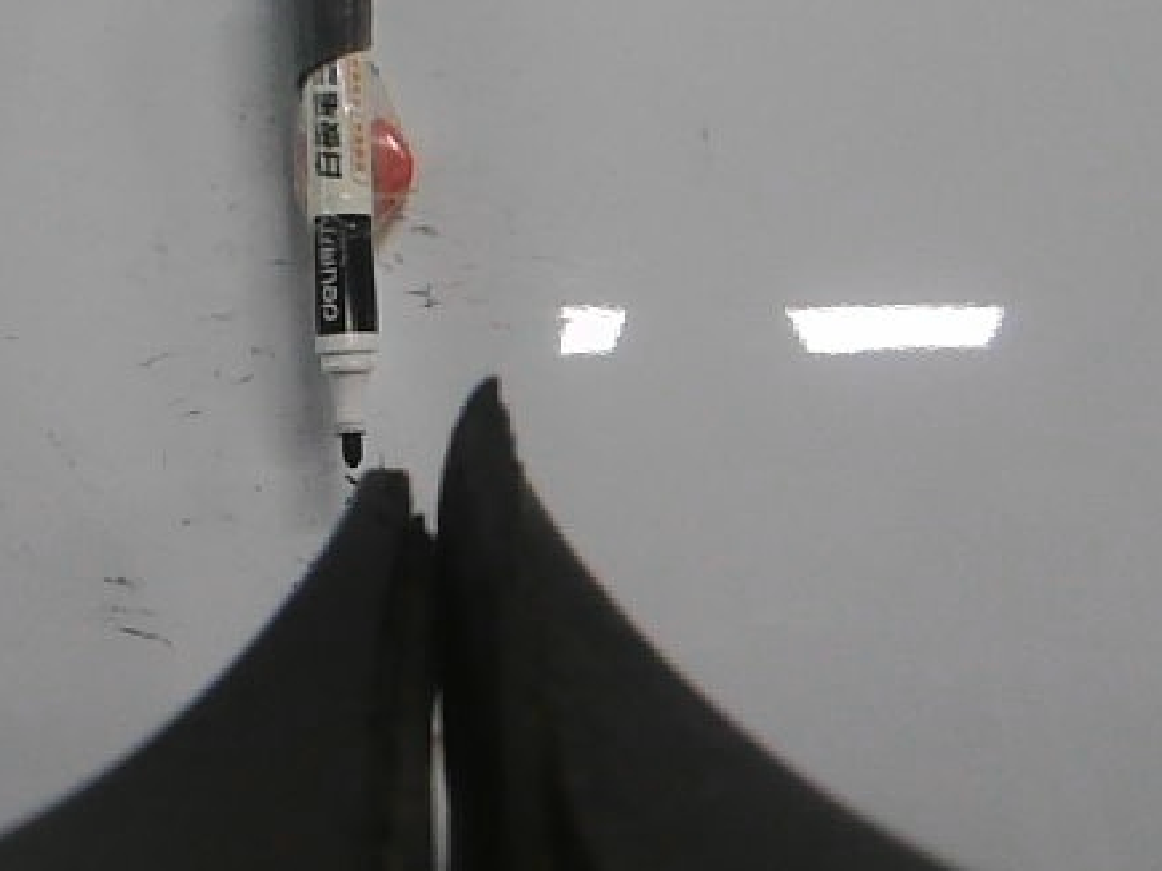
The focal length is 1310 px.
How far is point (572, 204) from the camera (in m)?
0.333
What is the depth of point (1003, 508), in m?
0.320
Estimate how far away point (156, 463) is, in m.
0.326
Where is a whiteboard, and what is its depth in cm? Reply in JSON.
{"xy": [928, 1], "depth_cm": 33.9}
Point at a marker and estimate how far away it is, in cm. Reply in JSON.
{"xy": [335, 191], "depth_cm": 30.7}
